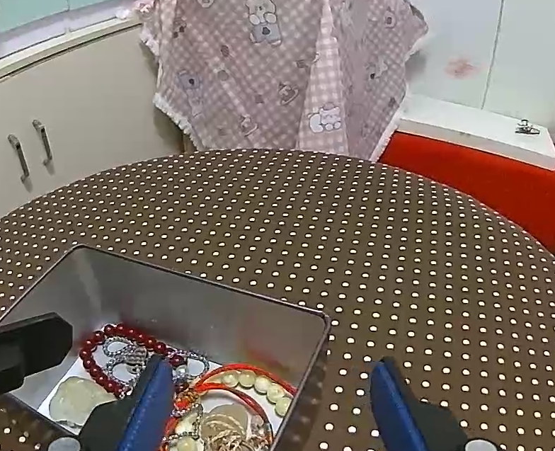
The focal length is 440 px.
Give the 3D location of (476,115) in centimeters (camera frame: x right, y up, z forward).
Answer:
(69.8, 39.4, 139.8)

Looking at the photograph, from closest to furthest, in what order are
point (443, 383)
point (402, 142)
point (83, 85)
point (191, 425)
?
point (191, 425)
point (443, 383)
point (83, 85)
point (402, 142)

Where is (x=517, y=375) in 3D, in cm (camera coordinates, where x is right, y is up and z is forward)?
(14.3, -8.6, 22.1)

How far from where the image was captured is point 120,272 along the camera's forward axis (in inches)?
8.49

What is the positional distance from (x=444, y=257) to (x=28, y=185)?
2.635 feet

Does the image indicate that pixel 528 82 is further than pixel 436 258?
Yes

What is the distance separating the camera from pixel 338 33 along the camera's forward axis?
88.5 centimetres

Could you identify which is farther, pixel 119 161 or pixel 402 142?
pixel 402 142

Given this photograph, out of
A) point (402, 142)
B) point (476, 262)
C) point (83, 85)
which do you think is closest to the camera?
point (476, 262)

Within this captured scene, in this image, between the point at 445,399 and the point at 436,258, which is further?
the point at 436,258

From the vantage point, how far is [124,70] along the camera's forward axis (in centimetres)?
96.2

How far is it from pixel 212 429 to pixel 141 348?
7.1cm

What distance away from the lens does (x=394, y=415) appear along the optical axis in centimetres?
8.9

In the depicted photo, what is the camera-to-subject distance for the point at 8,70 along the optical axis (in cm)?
68.1

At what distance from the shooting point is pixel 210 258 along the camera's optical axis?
1.017 ft

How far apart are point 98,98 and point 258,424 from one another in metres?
0.912

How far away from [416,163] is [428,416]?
52.85 inches

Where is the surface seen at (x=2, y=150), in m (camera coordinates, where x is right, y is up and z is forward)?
(-0.524, 0.153, 0.713)

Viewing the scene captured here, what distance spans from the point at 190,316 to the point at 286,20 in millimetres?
845

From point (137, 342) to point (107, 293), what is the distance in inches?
1.39

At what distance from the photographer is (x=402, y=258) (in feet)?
1.011

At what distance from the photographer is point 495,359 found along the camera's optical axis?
23.1 cm

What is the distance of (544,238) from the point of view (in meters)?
1.270
